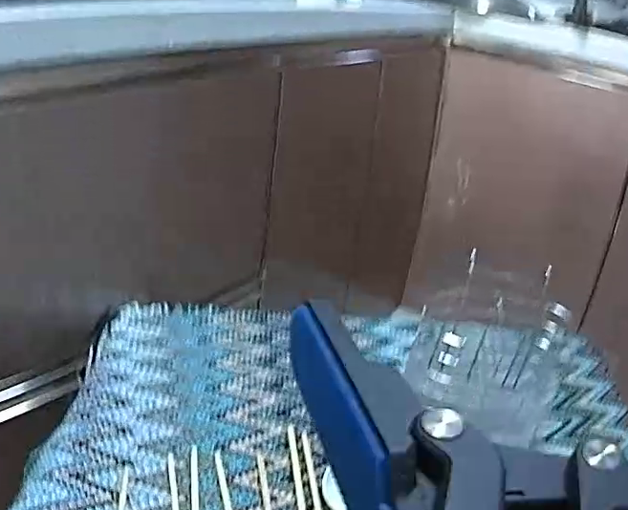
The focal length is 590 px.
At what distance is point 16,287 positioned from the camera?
0.513m

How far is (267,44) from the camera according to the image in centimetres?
68.8

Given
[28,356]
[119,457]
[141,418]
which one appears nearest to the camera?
[119,457]

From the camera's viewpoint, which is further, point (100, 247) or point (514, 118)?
point (514, 118)

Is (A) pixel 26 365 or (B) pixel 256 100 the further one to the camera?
(B) pixel 256 100

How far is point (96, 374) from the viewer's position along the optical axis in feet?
1.798

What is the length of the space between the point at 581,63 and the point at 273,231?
712mm

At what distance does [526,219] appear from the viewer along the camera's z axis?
1224 mm

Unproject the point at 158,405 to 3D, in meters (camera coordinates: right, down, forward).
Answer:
(-0.139, 0.144, 0.528)

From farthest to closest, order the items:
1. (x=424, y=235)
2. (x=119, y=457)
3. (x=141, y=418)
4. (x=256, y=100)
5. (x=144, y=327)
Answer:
1. (x=424, y=235)
2. (x=256, y=100)
3. (x=144, y=327)
4. (x=141, y=418)
5. (x=119, y=457)

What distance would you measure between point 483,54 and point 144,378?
959 millimetres

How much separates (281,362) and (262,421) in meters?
0.091

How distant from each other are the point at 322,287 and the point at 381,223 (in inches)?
8.08

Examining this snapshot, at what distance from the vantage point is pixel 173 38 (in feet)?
1.803

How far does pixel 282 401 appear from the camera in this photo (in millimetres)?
561

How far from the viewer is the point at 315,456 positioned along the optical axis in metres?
0.505

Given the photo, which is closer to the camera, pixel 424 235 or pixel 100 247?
pixel 100 247

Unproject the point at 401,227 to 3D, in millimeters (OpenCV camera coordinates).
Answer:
(195, -55, 1288)

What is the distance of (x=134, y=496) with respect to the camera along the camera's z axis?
1.405 feet

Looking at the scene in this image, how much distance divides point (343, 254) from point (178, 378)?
57.1 centimetres

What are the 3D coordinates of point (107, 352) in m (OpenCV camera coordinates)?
(-0.209, 0.106, 0.580)

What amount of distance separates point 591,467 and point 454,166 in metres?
1.245

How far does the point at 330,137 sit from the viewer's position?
2.940ft
